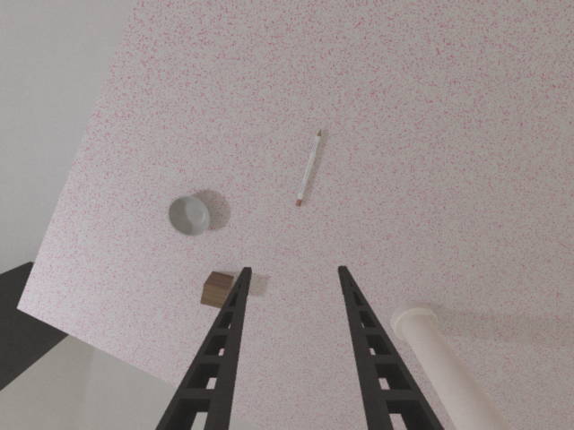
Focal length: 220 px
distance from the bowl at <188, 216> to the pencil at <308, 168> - 24.1 centimeters
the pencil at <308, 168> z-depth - 37.4 centimeters
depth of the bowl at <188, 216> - 41.0 centimeters
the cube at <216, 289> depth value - 40.6 centimeters
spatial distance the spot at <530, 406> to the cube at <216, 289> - 80.9 centimeters
